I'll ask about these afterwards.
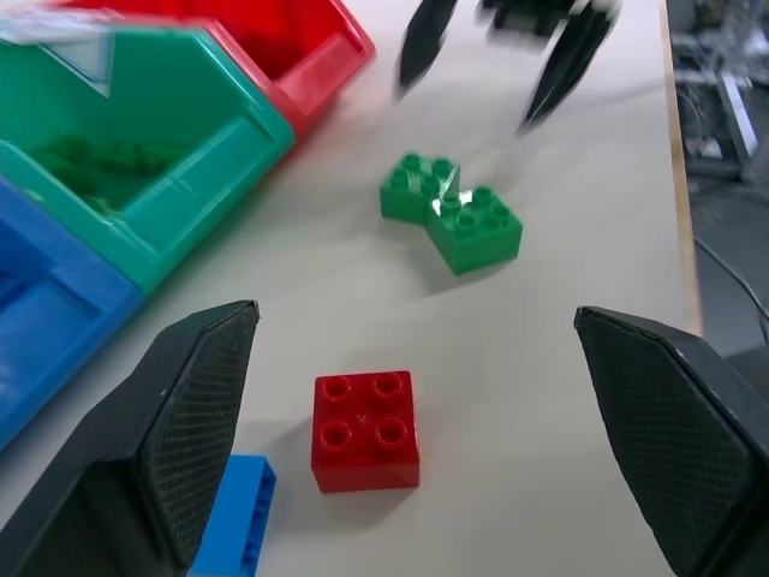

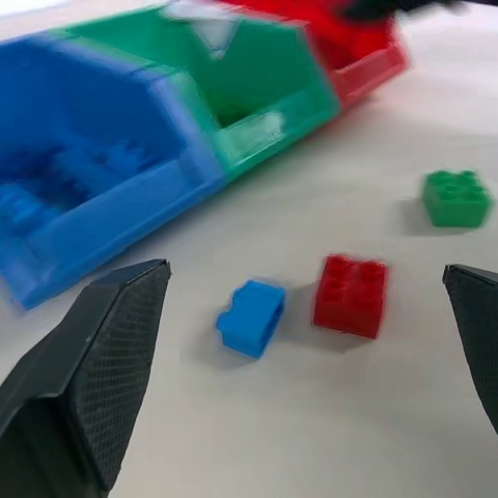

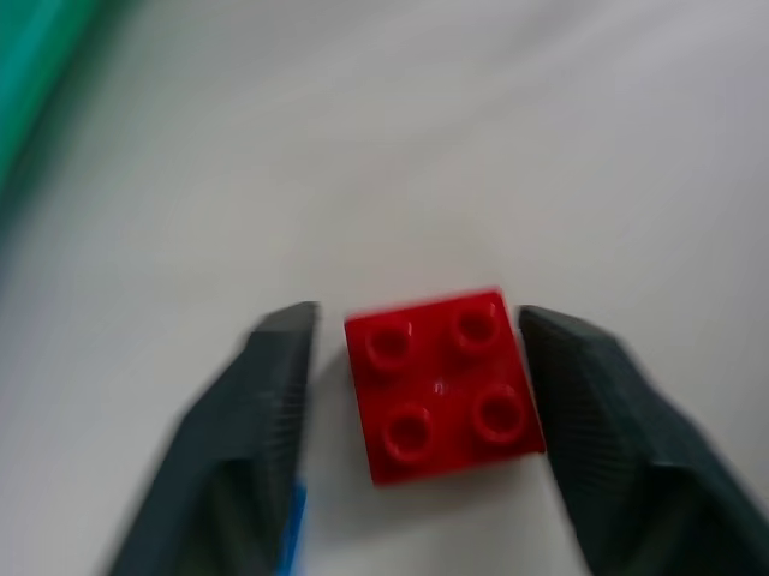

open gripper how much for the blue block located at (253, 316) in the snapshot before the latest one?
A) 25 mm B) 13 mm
A
